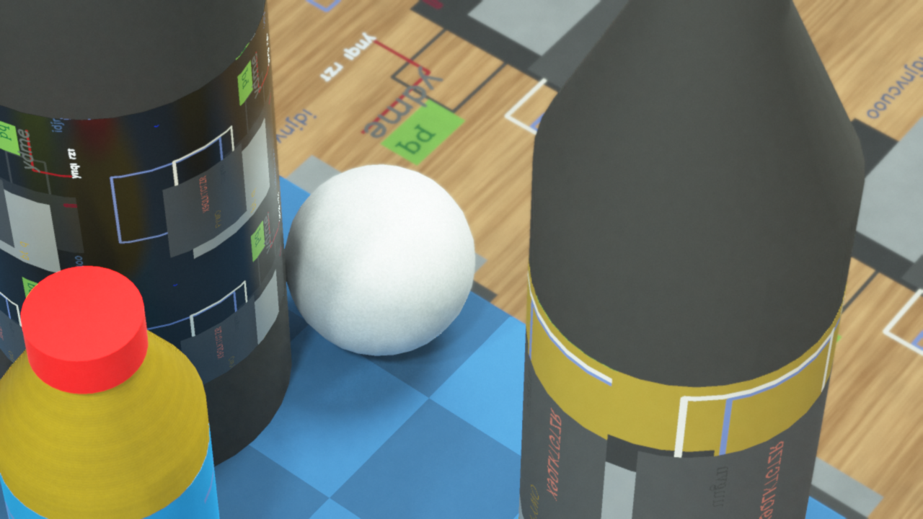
Pick the farther one: the spot at (201, 91) or the spot at (424, 169).
1. the spot at (424, 169) 2. the spot at (201, 91)
1
Pick the farther one: the bottle at (102, 410) or the ball at (379, 260).
1. the bottle 2. the ball
2
Pick the farther one: the spot at (722, 227) or the spot at (223, 444).
1. the spot at (722, 227) 2. the spot at (223, 444)
2
Pick the farther one: the spot at (509, 180) or the spot at (331, 393).
1. the spot at (509, 180) 2. the spot at (331, 393)
1
For this image, determine the depth of the spot at (510, 175).
1. 308.3 cm 2. 204.7 cm
2
